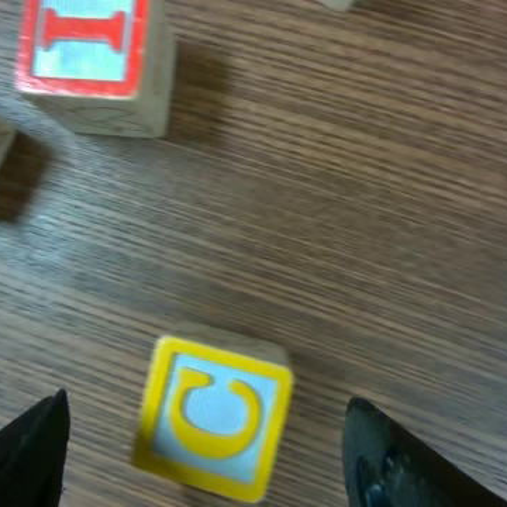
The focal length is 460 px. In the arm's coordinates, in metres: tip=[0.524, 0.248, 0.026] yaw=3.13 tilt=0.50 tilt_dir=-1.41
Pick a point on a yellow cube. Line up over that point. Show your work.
Yellow cube: pixel (220, 379)
Where the gripper would land: (204, 419)
Gap right in the image: about 0.003 m
Gap up in the image: about 0.008 m
Image right, in the arm's axes = (cos(yaw), sin(yaw)) = (cos(3.13), sin(3.13)) = (-1.000, 0.012)
Image up, in the arm's axes = (-sin(yaw), cos(yaw)) = (-0.012, -1.000)
Move = gap right * image right + gap up * image up = 0.003 * (-1.000, 0.012) + 0.008 * (-0.012, -1.000) = (-0.003, -0.008) m
New position = tip + move = (0.524, 0.248) + (-0.003, -0.008) = (0.521, 0.240) m
Distance to move = sqrt((-0.003)^2 + (-0.008)^2) = 0.009 m
Lined up to begin with (within 0.02 m)? 0.009 < 0.02, so yes
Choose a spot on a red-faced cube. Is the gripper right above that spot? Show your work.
Red-faced cube: pixel (95, 64)
Where the gripper would land: (204, 419)
Gap right in the image: about -0.025 m
Gap up in the image: about 0.077 m
Image right, in the arm's axes = (cos(yaw), sin(yaw)) = (cos(3.13), sin(3.13)) = (-1.000, 0.012)
Image up, in the arm's axes = (-sin(yaw), cos(yaw)) = (-0.012, -1.000)
Move = gap right * image right + gap up * image up = -0.025 * (-1.000, 0.012) + 0.077 * (-0.012, -1.000) = (0.024, -0.077) m
New position = tip + move = (0.524, 0.248) + (0.024, -0.077) = (0.548, 0.171) m
Distance to move = sqrt(0.024^2 + (-0.077)^2) = 0.081 m
Lined up (within 0.02 m)? 0.081 >= 0.02, so no
